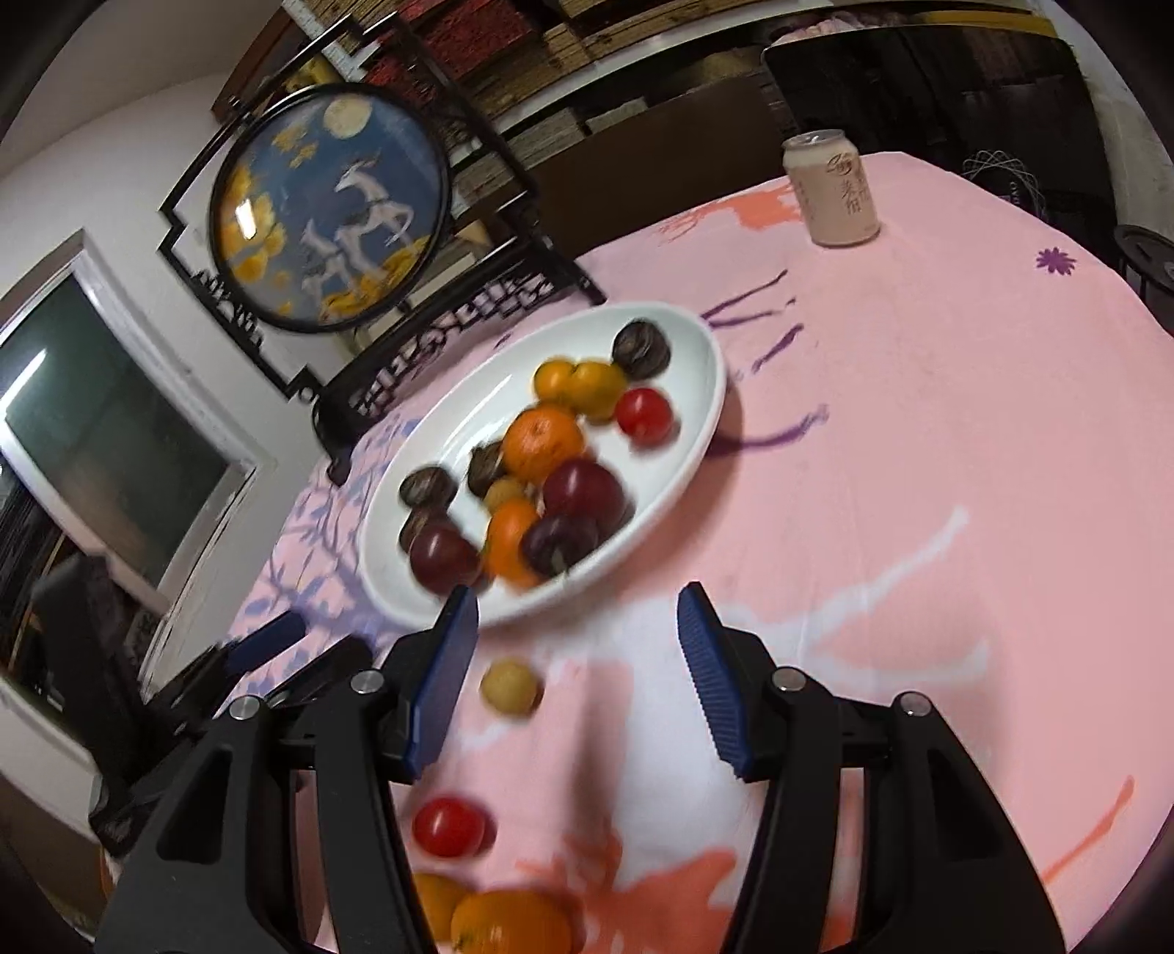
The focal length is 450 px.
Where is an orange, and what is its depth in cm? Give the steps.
Location: (544, 435)
Opposite edges: (505, 467), (574, 416)
Apparent span = √((574 - 505)² + (467 - 416)²) = 86 px
Physical span ≈ 4.7 cm
Depth = focal length · physical span / apparent span = 450 · 4.7 / 86 = 24.6 cm
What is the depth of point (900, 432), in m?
0.16
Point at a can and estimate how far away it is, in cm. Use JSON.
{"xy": [821, 160], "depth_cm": 23.3}
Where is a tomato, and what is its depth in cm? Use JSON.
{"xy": [450, 826], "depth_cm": 12.9}
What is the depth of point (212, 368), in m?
1.01
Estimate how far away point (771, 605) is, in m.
0.15
